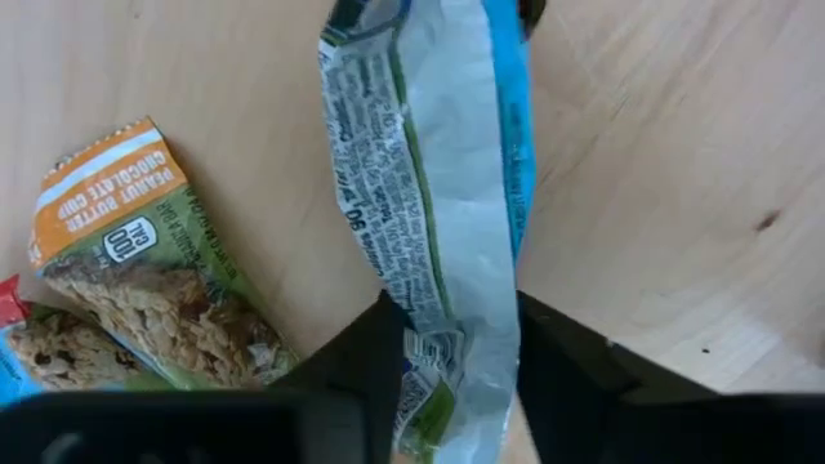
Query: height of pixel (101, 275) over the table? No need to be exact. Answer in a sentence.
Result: It's 2 centimetres up.
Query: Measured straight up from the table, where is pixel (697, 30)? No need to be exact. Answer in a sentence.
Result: Its height is 0 centimetres.
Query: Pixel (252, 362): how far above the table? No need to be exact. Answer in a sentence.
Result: Its height is 2 centimetres.
